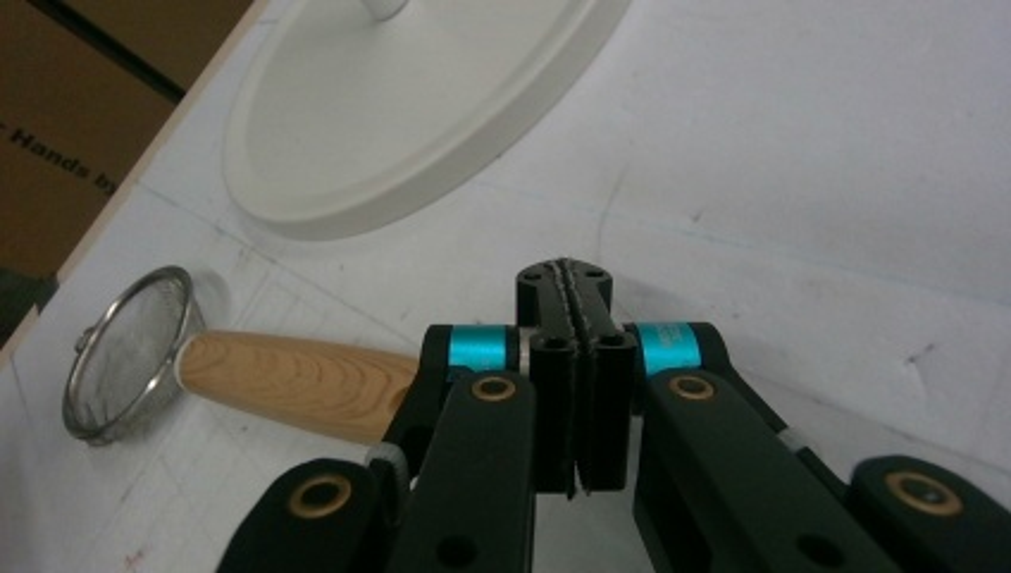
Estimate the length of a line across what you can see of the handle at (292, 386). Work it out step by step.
Physical size ≈ 2.2 cm
Edge pixels: (286, 421), (302, 339)
Size in the image = sqrt((302 - 286)^2 + (421 - 339)^2) = 84 px
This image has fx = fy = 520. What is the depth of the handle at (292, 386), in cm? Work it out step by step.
Depth = focal length * physical size / size in the image = 520 * 2.2 / 84 = 13.6 cm
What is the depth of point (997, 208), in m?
0.085
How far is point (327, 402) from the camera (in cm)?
12.4
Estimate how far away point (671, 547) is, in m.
0.067
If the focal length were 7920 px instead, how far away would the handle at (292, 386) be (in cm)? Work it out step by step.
Depth = focal length * physical size / size in the image = 7920 * 2.2 / 84 = 207.4 cm
